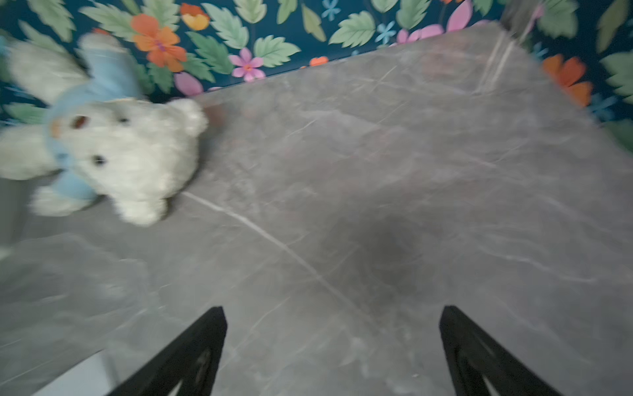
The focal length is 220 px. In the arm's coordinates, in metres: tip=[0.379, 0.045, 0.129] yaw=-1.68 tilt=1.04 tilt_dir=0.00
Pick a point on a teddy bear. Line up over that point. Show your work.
Teddy bear: pixel (119, 143)
Going straight down, the gripper lands at: (352, 332)
Gap right in the picture ~ -0.232 m
Gap up in the picture ~ 0.159 m
Picture right, in the arm's axes = (cos(yaw), sin(yaw)) = (cos(-1.68), sin(-1.68)) = (-0.109, -0.994)
Picture up, in the arm's axes = (-sin(yaw), cos(yaw)) = (0.994, -0.109)
Move = gap right * picture right + gap up * picture up = -0.232 * (-0.109, -0.994) + 0.159 * (0.994, -0.109) = (0.183, 0.213) m
Goal = tip + move = (0.379, 0.045) + (0.183, 0.213) = (0.562, 0.258) m
Distance to move = sqrt(0.183**2 + 0.213**2) = 0.281 m
Lined up to begin with (within 0.02 m)? 0.281 >= 0.02, so no
